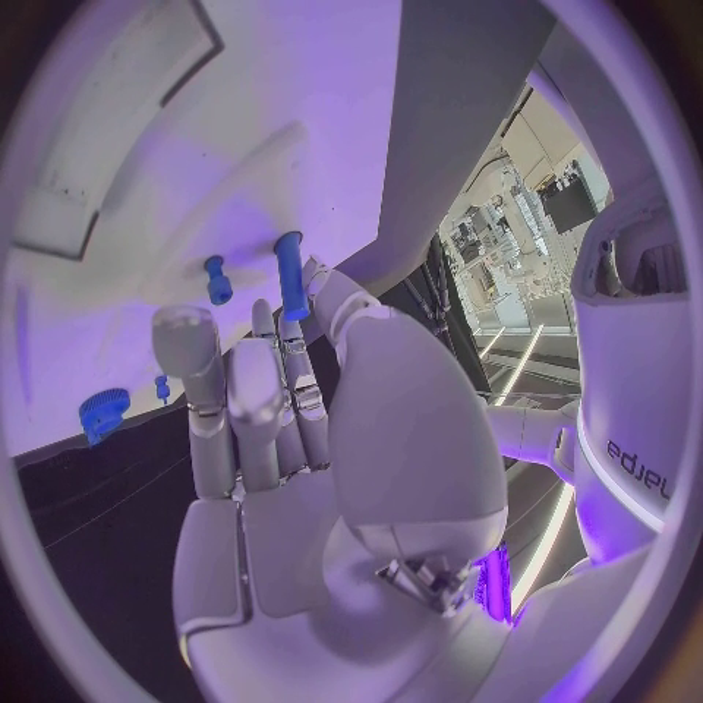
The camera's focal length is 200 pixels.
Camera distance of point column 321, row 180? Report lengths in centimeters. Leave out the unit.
9.8
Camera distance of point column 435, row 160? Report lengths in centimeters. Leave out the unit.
13.0
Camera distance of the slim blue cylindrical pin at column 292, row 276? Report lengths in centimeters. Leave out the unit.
11.6
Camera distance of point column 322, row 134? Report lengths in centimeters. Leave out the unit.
7.1
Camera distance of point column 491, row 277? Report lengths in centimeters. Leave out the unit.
304.9
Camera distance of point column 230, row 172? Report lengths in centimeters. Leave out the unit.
6.1
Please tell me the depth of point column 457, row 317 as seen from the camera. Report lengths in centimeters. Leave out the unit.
135.3
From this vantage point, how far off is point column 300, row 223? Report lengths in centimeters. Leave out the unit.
12.1
